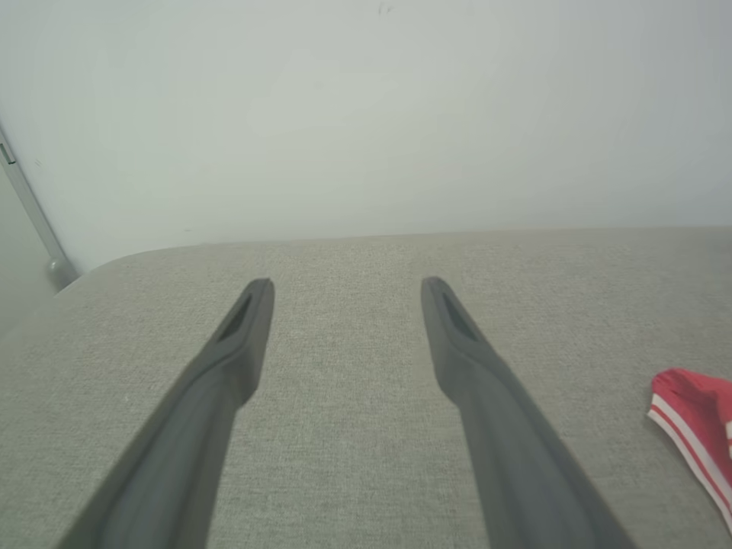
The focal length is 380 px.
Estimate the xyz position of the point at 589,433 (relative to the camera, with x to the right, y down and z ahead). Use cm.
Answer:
(12.8, 9.2, 21.4)

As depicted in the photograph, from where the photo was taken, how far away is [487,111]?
1.839 ft

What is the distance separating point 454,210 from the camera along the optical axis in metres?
0.65

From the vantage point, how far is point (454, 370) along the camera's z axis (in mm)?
81

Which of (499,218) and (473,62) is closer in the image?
(473,62)

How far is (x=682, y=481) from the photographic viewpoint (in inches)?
7.39

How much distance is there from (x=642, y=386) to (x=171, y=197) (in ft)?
2.39

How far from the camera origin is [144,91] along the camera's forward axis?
577mm

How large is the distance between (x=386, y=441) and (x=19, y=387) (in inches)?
11.56

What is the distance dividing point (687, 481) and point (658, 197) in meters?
0.59

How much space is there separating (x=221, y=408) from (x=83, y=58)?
736 mm

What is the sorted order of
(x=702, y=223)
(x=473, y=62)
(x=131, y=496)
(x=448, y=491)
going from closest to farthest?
(x=131, y=496)
(x=448, y=491)
(x=473, y=62)
(x=702, y=223)

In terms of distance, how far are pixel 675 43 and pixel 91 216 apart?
1.03m

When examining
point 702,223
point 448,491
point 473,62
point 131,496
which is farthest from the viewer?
point 702,223

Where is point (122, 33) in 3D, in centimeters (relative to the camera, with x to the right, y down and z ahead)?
(-36.8, -36.4, 53.2)

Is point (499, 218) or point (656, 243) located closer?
point (656, 243)

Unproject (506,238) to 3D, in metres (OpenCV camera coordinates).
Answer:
(0.164, -0.043, 0.432)

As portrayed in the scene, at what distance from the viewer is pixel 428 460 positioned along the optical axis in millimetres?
210

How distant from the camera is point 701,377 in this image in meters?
0.21

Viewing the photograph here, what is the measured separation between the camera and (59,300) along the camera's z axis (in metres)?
0.40

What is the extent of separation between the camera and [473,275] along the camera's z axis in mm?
362

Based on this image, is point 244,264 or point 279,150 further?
point 279,150

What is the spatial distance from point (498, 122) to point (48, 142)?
2.549ft
